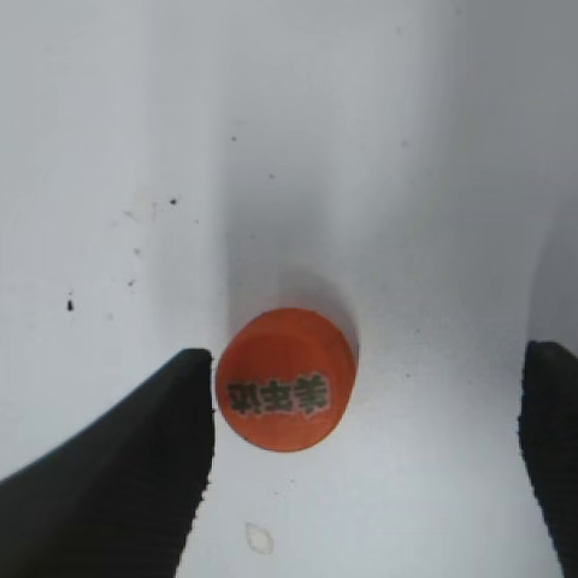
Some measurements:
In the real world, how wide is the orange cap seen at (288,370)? Probably around 1.1 inches.
